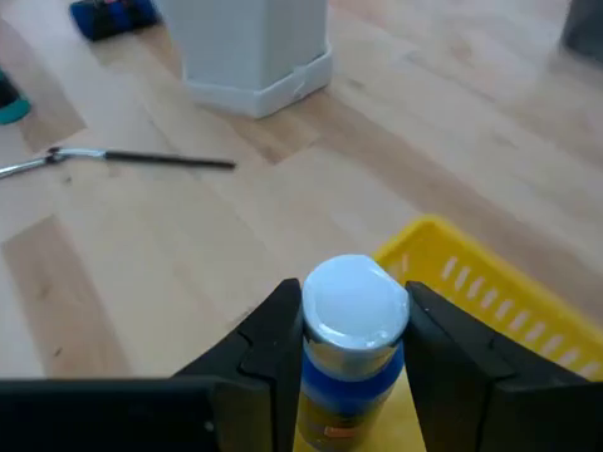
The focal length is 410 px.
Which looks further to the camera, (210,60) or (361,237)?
(210,60)

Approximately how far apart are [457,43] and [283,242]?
24.5cm

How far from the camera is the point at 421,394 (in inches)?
3.32

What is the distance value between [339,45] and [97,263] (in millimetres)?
270

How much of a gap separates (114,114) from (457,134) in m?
0.276

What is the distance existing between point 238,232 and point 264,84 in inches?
4.55

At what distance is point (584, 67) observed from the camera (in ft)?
1.023

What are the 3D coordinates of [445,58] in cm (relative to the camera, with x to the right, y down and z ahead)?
(12.1, -14.1, 33.9)

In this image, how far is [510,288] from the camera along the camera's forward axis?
0.157 metres

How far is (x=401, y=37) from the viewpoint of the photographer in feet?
1.194

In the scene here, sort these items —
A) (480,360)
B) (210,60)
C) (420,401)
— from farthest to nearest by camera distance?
(210,60) → (420,401) → (480,360)

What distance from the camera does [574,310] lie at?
0.665 ft

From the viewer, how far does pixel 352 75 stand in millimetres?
339

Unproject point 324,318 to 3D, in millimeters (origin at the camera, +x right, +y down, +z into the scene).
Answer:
(5, 21, 93)

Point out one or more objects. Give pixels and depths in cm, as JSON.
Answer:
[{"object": "white cap", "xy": [353, 299], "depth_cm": 9.6}]

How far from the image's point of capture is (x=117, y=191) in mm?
292

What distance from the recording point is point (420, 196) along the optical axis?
0.258 metres

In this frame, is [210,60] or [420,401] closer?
[420,401]
